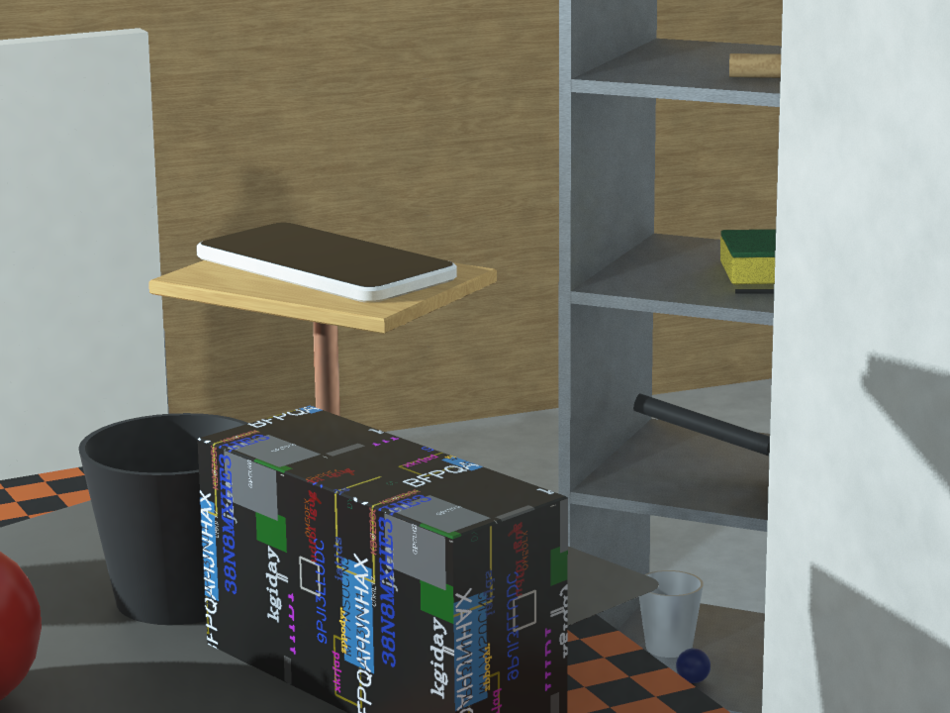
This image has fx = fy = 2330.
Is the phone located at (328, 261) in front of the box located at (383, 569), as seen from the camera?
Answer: no
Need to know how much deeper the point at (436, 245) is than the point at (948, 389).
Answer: by 281.8 cm
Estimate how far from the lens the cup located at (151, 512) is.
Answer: It's roughly 109.7 cm from the lens.
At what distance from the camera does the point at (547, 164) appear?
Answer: Roughly 424.0 cm from the viewpoint.
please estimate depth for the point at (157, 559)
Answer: Its depth is about 110.9 cm.
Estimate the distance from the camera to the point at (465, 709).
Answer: Its depth is about 97.9 cm.
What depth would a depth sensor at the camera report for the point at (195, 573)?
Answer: That's 111.5 cm.
